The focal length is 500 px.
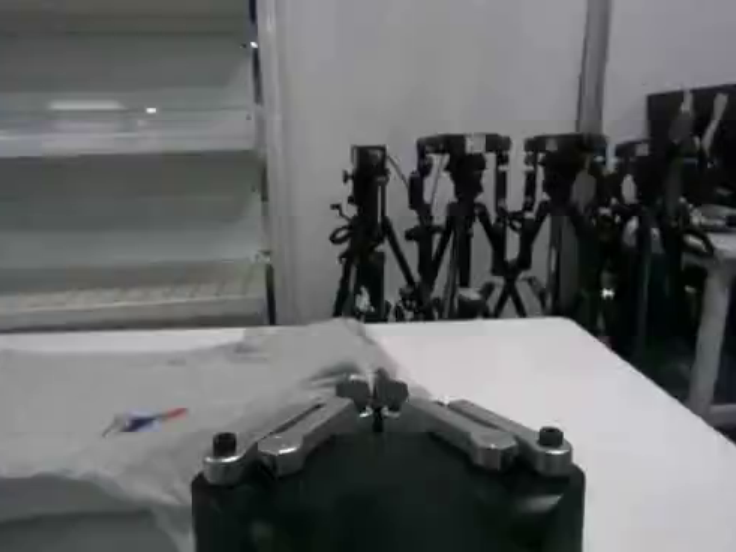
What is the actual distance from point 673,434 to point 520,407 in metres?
0.14

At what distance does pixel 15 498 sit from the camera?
13.88 inches

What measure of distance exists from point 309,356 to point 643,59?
67.59 inches

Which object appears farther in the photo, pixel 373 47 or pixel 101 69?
pixel 373 47

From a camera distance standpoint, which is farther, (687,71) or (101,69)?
(687,71)

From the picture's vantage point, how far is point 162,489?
37.0 centimetres

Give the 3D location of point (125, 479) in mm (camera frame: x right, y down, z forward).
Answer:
(-186, 156, 372)

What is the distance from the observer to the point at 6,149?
3.373 feet

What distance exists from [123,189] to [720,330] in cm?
167.7

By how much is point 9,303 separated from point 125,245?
35.6 cm

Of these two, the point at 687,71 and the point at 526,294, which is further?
the point at 687,71

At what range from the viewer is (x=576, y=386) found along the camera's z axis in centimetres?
56.0

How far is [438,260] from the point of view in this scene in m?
1.32

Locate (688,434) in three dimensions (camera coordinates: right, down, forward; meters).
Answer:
(0.299, 0.147, 0.461)

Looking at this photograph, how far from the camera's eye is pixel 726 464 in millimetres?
416

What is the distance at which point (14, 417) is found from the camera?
0.51 metres

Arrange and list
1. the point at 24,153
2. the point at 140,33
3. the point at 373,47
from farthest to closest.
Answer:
the point at 373,47 → the point at 140,33 → the point at 24,153

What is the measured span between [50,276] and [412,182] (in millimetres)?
1021

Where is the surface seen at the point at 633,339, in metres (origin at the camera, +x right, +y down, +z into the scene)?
(0.710, 0.171, 1.331)

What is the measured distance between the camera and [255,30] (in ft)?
3.02

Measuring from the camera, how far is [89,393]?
1.838 feet

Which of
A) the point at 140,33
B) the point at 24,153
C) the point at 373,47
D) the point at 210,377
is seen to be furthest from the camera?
the point at 373,47

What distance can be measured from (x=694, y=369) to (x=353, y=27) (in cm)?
142.7
